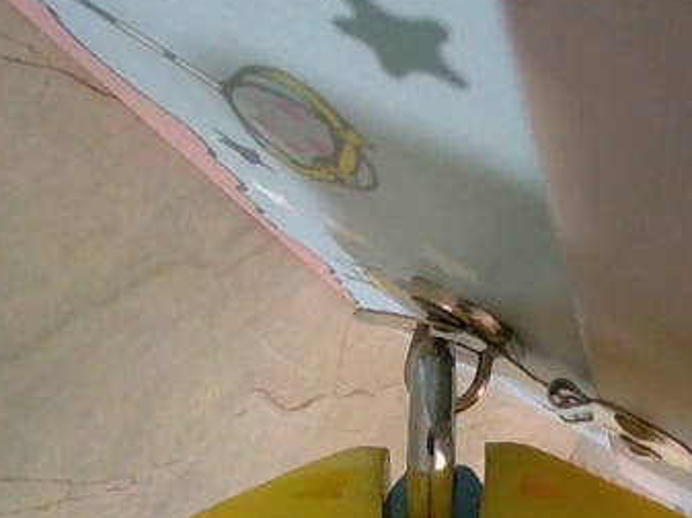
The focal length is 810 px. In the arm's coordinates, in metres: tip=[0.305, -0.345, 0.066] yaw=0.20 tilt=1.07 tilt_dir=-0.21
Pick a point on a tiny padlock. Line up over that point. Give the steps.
Tiny padlock: at (430, 461)
Going straight down, the gripper lands at: (144, 325)
Gap right in the picture: about -0.003 m
Gap up in the picture: about 0.015 m (measured parallel to the ground, though from here the point appears below the landing spot)
Picture right, in the arm's axes = (cos(yaw), sin(yaw)) = (cos(0.20), sin(0.20)) = (0.980, 0.199)
Picture up, in the arm's axes = (-sin(yaw), cos(yaw)) = (-0.199, 0.980)
Move = gap right * picture right + gap up * picture up = -0.003 * (0.980, 0.199) + 0.015 * (-0.199, 0.980) = (-0.006, 0.014) m
Target = tip + move = (0.305, -0.345) + (-0.006, 0.014) = (0.299, -0.331) m
Length of the move = sqrt((-0.006)^2 + 0.014^2) = 0.015 m
Lined up to begin with (within 0.02 m)? 0.015 < 0.02, so yes
